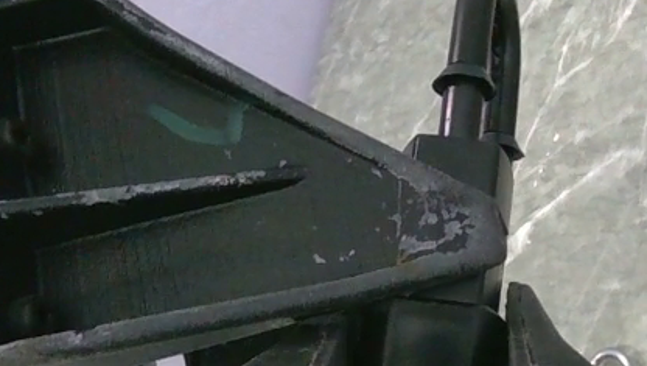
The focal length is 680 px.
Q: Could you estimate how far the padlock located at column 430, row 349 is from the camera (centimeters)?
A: Around 11.5 cm.
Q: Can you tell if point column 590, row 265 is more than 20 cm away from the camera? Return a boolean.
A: True
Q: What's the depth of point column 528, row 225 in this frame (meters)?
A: Around 0.381 m.
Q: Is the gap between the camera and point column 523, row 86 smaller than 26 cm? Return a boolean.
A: False
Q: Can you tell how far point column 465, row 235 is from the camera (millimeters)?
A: Around 111 mm.
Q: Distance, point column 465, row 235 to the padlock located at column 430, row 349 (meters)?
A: Around 0.021 m.
